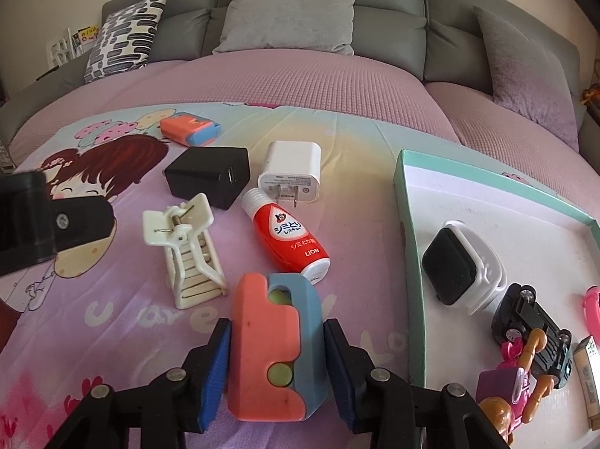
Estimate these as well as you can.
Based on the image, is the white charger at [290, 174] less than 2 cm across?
no
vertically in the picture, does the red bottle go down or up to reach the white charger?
up
